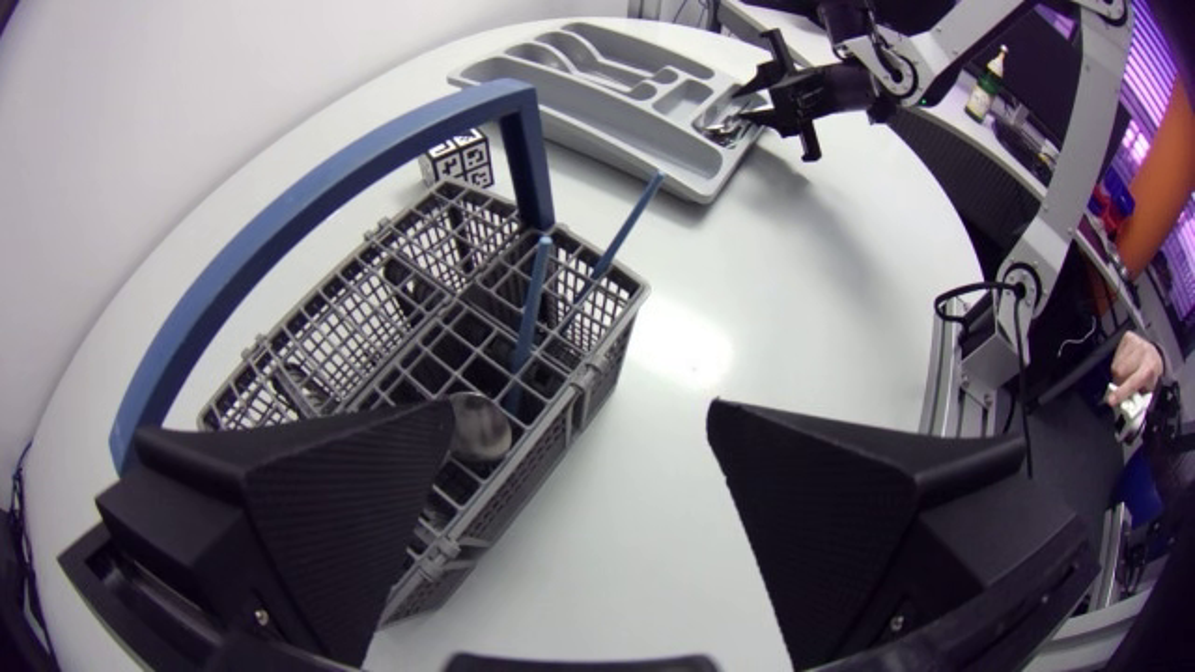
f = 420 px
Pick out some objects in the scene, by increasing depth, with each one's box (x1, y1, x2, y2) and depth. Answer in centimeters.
- metal spoon: [448, 392, 512, 461], 14.9 cm
- blue handled utensil: [506, 235, 553, 414], 15.7 cm
- black and white marker cube: [420, 129, 495, 189], 37.8 cm
- gray cutlery tray: [448, 22, 764, 203], 44.1 cm

